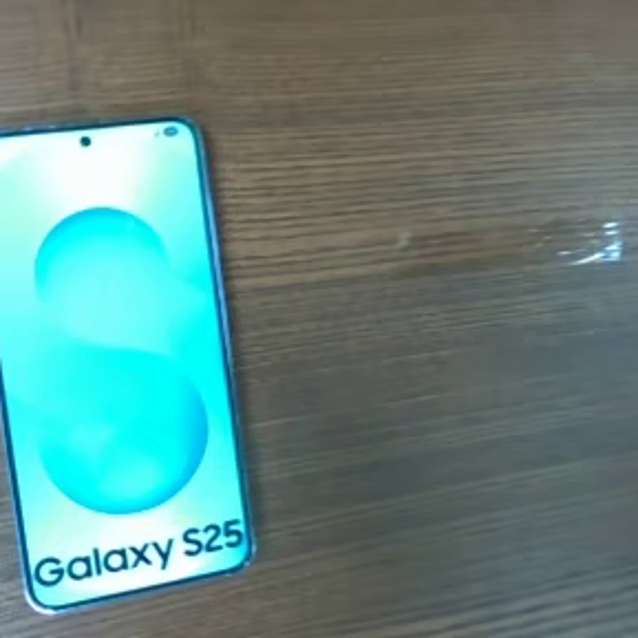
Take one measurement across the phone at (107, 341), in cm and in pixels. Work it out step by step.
Real size ≈ 14.5 cm
Endpoints: (80, 126), (139, 591)
Size in the image = sqrt((139 - 80)^2 + (591 - 126)^2) = 469 px
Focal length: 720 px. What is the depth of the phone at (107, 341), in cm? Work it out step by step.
Depth = focal length * real size / size in the image = 720 * 14.5 / 469 = 22.3 cm
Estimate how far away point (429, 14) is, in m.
0.25
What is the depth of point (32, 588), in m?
0.22
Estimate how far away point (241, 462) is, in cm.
23.2
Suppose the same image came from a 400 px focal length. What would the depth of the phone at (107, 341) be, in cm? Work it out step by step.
Depth = focal length * real size / size in the image = 400 * 14.5 / 469 = 12.4 cm
